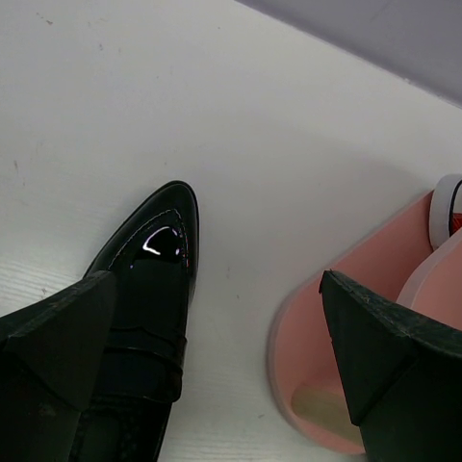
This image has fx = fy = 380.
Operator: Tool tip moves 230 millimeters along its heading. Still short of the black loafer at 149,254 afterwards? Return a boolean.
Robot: false
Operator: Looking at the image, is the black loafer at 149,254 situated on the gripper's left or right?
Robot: left
